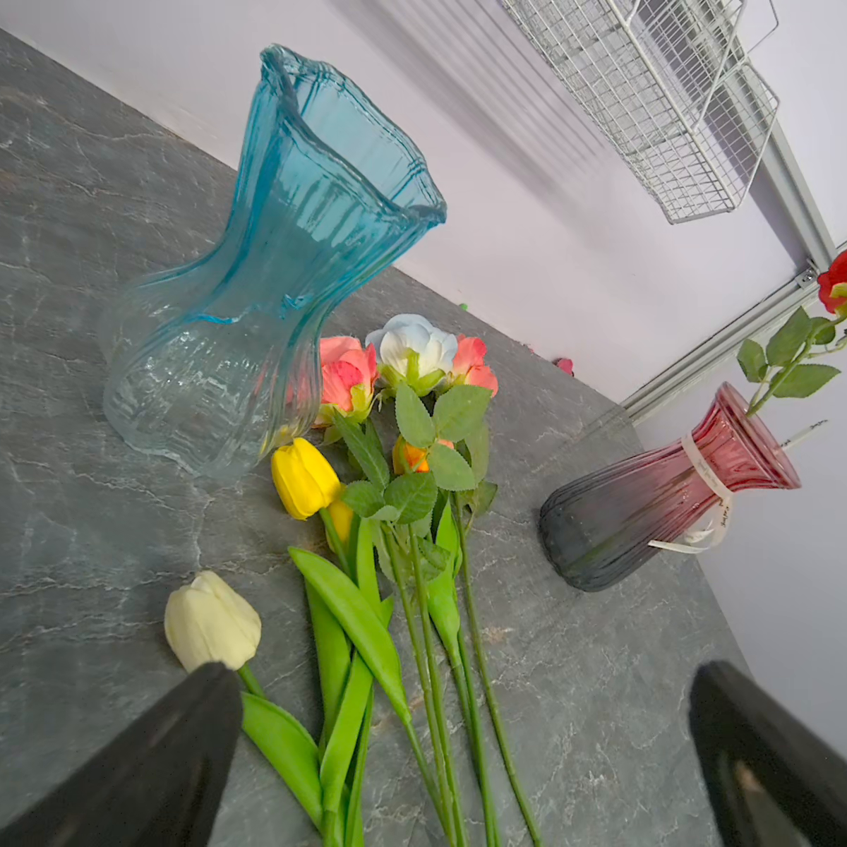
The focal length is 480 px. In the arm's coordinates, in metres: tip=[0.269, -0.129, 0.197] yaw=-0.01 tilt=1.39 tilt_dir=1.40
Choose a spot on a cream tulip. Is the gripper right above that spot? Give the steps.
Cream tulip: pixel (211, 619)
Where the gripper would land: (146, 842)
Error right in the picture ~ -0.015 m (measured in the arm's xy plane; from this camera angle, the point appears right of the landing spot)
Error up in the picture ~ 0.066 m
Picture right, in the arm's axes = (cos(yaw), sin(yaw)) = (cos(-0.01), sin(-0.01)) = (1.000, -0.010)
Picture up, in the arm's axes = (-sin(yaw), cos(yaw)) = (0.010, 1.000)
Move = error right * picture right + error up * picture up = -0.015 * (1.000, -0.010) + 0.066 * (0.010, 1.000) = (-0.014, 0.066) m
New position = tip + move = (0.269, -0.129) + (-0.014, 0.066) = (0.255, -0.063) m
Distance to move = sqrt((-0.014)**2 + 0.066**2) = 0.067 m
Lined up (within 0.02 m)? 0.067 >= 0.02, so no
